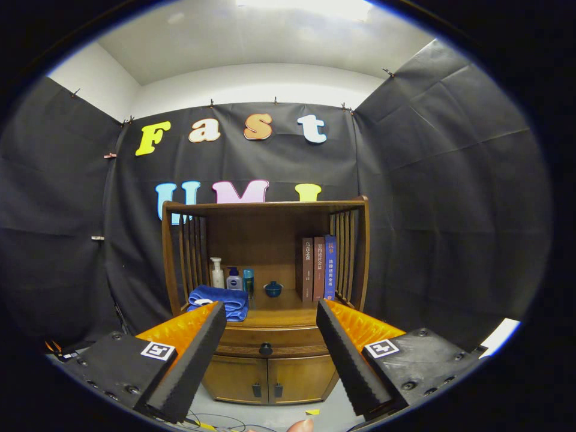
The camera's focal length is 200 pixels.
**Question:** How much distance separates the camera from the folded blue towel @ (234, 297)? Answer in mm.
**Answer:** Estimated at 544 millimetres.

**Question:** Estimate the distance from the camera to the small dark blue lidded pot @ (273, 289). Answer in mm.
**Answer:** About 679 millimetres.

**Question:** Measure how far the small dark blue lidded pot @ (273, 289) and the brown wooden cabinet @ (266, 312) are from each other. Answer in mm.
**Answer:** About 130 millimetres apart.

